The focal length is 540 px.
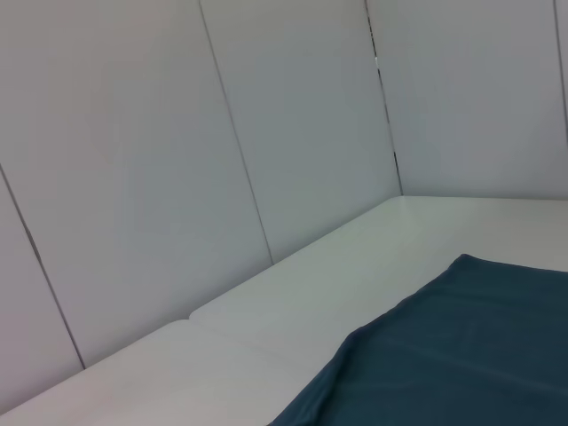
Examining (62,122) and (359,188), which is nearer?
(62,122)

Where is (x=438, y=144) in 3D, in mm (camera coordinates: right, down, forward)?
(312, -146, 1123)

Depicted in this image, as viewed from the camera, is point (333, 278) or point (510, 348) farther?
point (333, 278)

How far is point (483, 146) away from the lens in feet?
3.423

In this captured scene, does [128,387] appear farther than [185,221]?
No

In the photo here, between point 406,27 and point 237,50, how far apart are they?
0.353 meters

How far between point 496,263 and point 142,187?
1.864ft

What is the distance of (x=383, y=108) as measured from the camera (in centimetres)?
119.5

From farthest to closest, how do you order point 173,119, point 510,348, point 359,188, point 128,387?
point 359,188 → point 173,119 → point 128,387 → point 510,348

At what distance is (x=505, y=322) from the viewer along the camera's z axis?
2.141 feet

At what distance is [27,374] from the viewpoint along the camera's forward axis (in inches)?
32.19

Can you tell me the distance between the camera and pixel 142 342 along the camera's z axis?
877 mm

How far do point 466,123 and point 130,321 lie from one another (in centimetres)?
72.1

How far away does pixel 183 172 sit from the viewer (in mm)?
929

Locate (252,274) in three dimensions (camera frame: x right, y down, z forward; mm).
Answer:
(-71, 117, 1040)

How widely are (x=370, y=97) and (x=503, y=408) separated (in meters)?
0.787

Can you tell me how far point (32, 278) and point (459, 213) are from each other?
2.464 ft

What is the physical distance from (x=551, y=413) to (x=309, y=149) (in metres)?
0.698

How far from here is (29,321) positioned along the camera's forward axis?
0.812m

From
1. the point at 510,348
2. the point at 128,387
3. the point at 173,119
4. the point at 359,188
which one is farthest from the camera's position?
the point at 359,188

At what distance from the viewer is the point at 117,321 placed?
891mm

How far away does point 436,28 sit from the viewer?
3.373 ft

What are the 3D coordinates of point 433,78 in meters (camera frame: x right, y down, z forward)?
(0.286, -0.270, 1.072)
